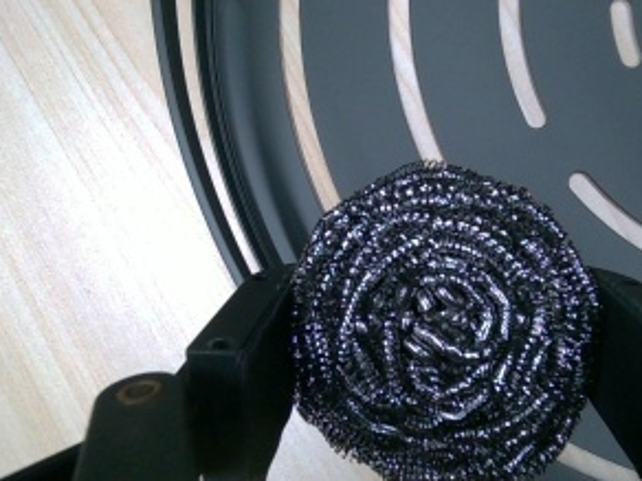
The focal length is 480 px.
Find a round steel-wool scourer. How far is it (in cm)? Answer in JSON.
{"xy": [447, 293], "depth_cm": 7.8}
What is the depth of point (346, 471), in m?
0.17
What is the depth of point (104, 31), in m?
0.18
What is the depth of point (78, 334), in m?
0.18
